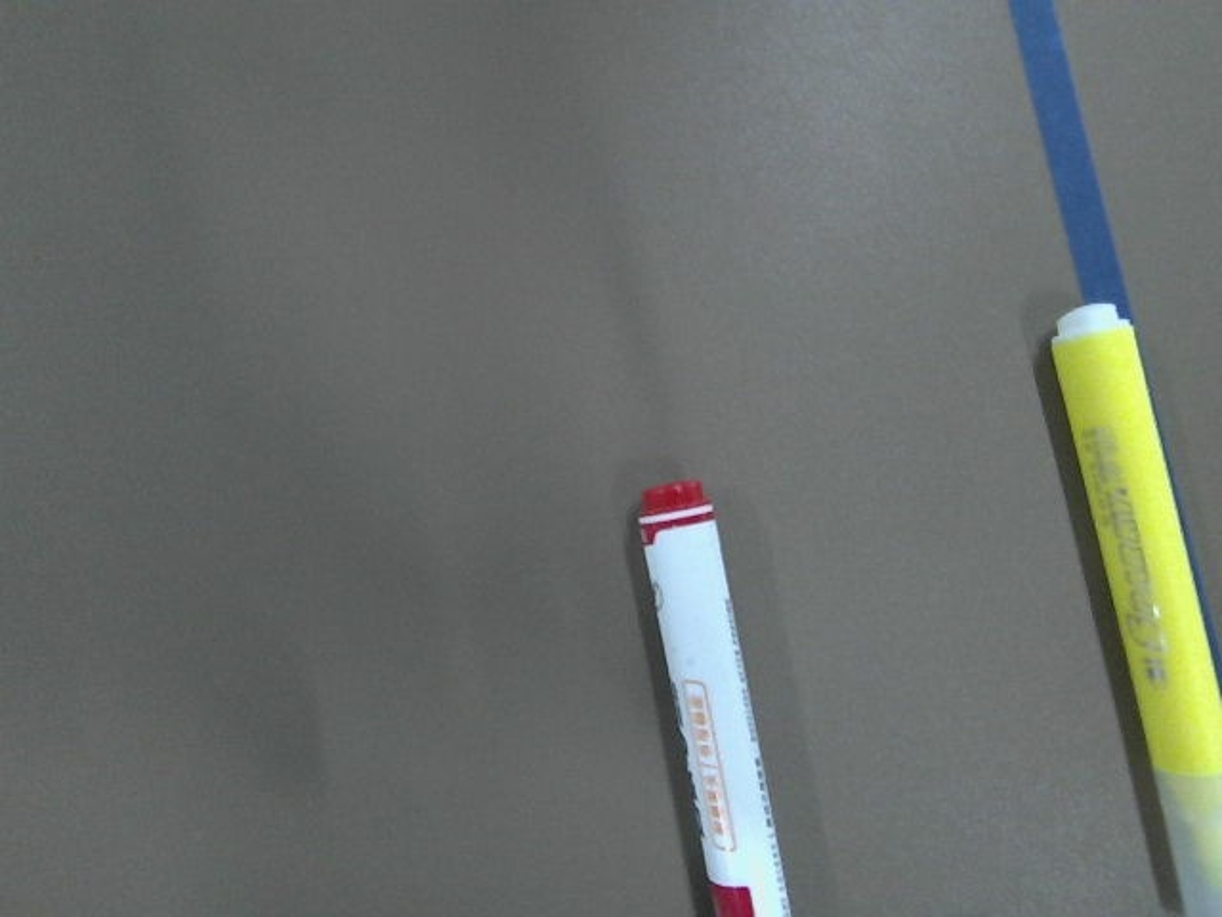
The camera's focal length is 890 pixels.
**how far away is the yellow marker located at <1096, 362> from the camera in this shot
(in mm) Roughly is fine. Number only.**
171

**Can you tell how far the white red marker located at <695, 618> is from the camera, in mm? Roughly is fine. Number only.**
167

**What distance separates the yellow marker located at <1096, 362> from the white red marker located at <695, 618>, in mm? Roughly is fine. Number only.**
92

